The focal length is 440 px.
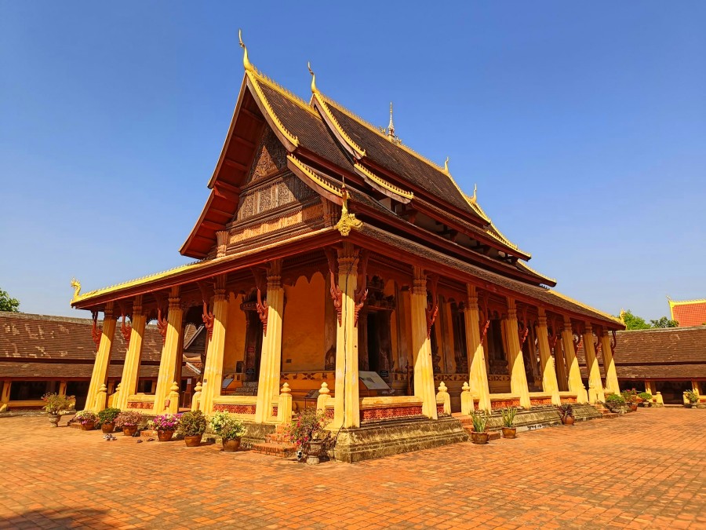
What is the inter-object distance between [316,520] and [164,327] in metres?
11.0

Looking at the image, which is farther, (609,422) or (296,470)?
(609,422)

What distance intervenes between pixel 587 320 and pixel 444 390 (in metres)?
11.5

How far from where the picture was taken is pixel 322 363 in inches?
492

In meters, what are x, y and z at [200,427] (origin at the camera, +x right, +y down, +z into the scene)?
(-3.53, 3.76, 10.19)

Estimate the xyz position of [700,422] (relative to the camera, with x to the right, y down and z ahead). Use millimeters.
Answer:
(12411, 5597, 15703)

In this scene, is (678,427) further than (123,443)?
Yes

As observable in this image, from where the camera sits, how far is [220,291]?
40.9 ft

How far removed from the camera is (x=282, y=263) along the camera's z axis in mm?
10836

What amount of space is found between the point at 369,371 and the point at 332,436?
4454 mm

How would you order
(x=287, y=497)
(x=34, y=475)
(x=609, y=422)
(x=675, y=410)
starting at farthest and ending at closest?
(x=675, y=410)
(x=609, y=422)
(x=34, y=475)
(x=287, y=497)

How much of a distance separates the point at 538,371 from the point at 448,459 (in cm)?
1497

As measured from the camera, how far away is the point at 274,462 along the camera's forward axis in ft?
25.6

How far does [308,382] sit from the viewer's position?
1236cm

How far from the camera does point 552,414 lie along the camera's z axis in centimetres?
1482

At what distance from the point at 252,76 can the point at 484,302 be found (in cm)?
996

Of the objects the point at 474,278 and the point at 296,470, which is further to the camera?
the point at 474,278

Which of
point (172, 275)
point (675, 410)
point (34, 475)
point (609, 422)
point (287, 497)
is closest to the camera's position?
point (287, 497)

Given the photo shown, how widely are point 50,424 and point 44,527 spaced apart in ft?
45.8

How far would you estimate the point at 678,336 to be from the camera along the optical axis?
2875cm

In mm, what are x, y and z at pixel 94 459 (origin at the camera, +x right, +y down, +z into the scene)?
(-4854, 3653, 8266)

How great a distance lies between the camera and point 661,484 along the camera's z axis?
6.12 m

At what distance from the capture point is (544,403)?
50.5 ft
